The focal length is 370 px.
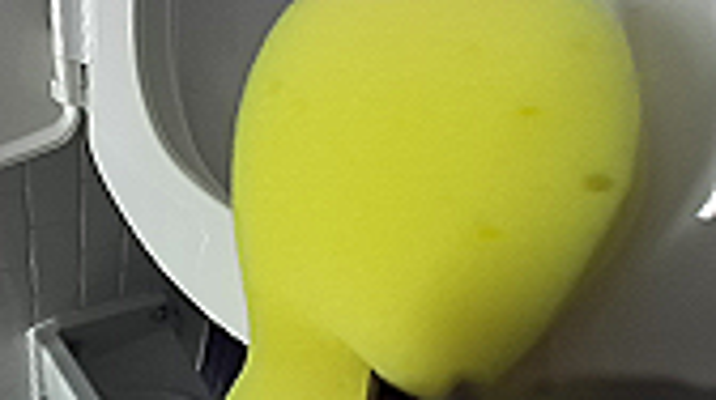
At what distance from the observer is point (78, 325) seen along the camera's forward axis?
79.6cm

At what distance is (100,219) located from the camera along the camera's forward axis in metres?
0.758

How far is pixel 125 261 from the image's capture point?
85.2 centimetres

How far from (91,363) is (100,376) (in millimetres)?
41

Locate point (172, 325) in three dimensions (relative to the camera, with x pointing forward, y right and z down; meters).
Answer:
(1.006, -0.475, 0.332)

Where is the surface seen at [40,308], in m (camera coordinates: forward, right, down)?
(0.756, -0.629, 0.216)

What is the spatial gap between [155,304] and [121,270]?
0.132 metres

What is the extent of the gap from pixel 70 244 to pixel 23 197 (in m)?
0.138

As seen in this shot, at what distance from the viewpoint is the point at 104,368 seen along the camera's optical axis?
2.873ft

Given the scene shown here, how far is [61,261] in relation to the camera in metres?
0.740

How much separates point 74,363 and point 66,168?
0.385 metres

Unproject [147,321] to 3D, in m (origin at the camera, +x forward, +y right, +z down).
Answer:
(0.934, -0.506, 0.298)

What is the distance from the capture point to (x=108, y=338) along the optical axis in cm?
87.1

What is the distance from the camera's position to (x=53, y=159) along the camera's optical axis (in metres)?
0.640

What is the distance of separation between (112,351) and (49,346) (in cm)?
17.4

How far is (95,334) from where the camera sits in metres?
0.838

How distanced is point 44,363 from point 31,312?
107 millimetres

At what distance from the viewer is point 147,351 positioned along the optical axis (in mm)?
936
